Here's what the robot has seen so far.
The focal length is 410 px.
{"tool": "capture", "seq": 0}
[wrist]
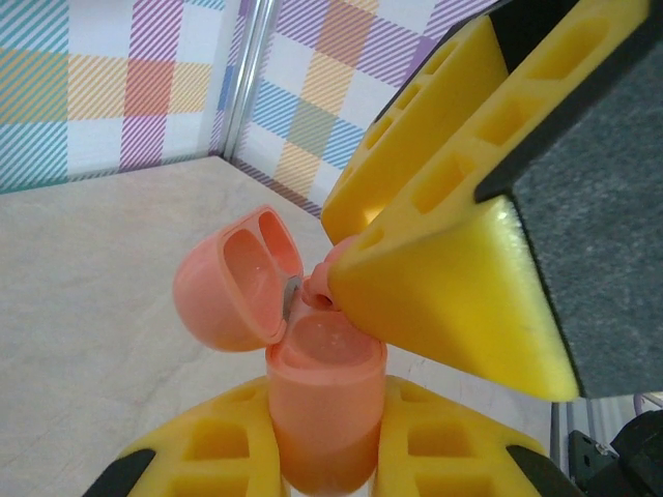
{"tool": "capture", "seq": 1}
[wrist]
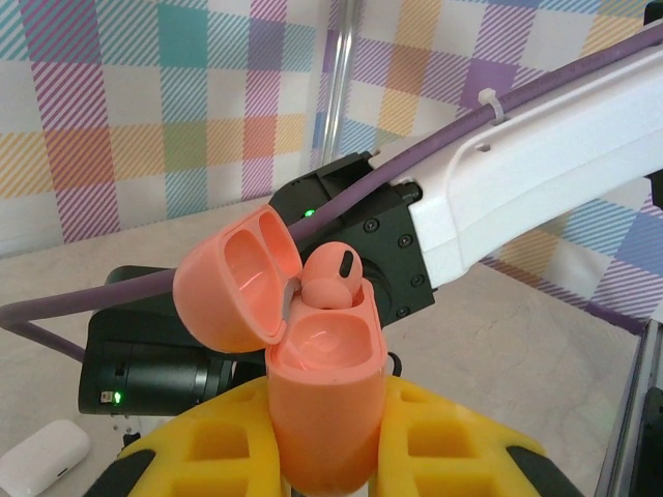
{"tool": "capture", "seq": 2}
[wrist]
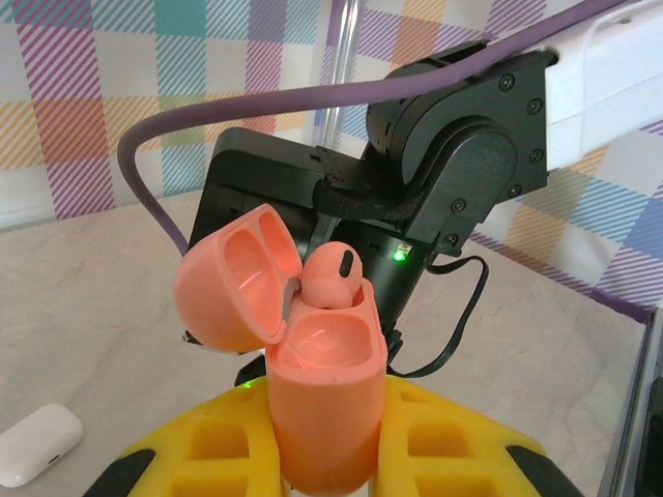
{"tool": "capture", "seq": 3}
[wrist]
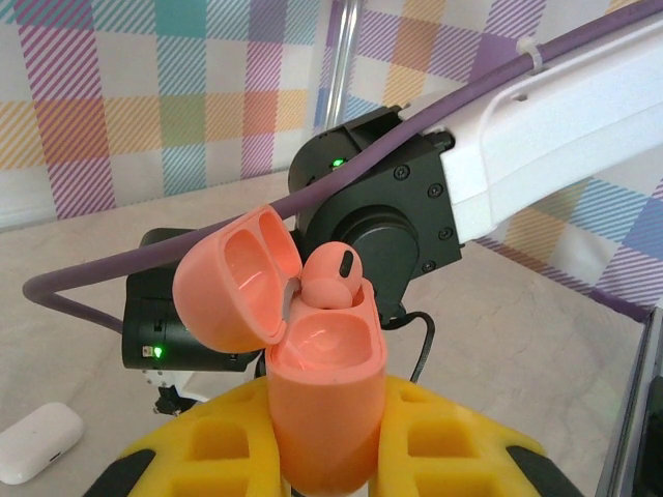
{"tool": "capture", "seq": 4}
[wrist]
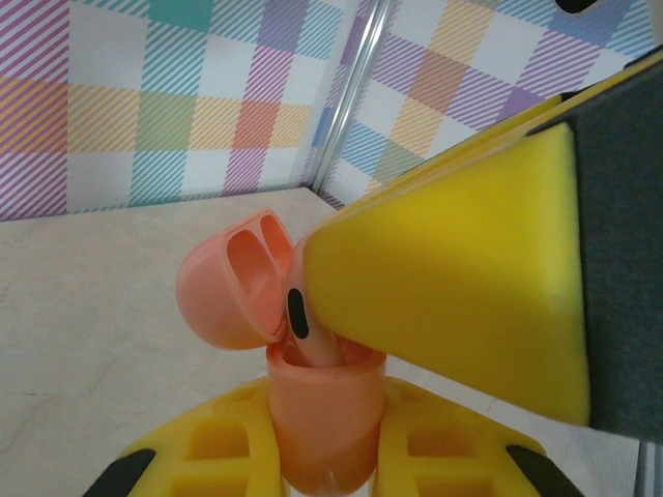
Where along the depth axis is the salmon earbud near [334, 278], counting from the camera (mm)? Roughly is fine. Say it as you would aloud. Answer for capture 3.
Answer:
ninety-two millimetres
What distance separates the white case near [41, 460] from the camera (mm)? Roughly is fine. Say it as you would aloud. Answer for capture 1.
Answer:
three hundred thirteen millimetres
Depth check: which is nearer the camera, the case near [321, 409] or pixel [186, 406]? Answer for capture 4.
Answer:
the case near [321, 409]
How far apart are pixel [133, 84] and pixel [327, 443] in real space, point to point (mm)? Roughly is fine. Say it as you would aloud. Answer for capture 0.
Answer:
six hundred seventy-seven millimetres
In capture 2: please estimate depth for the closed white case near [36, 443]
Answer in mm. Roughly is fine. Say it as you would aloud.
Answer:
three hundred two millimetres
